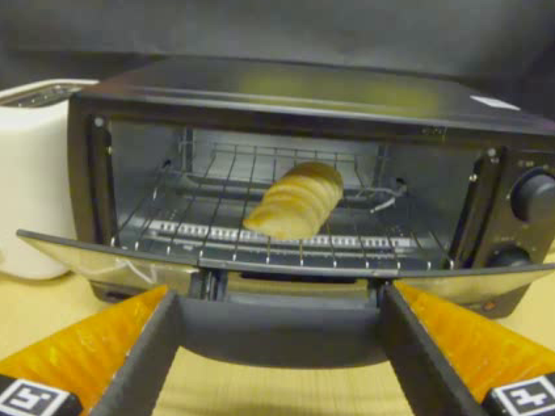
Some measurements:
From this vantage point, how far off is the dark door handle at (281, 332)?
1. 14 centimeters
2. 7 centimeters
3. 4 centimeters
1
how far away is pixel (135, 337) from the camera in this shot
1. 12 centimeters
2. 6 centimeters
1
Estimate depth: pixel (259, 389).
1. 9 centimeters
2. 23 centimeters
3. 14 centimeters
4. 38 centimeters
2
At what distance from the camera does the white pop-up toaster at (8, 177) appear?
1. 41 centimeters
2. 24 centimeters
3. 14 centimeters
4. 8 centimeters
2
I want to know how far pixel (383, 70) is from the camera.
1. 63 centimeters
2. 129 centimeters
1
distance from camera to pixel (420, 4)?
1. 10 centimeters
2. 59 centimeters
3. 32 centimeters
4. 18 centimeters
2
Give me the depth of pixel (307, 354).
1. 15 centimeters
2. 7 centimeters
1
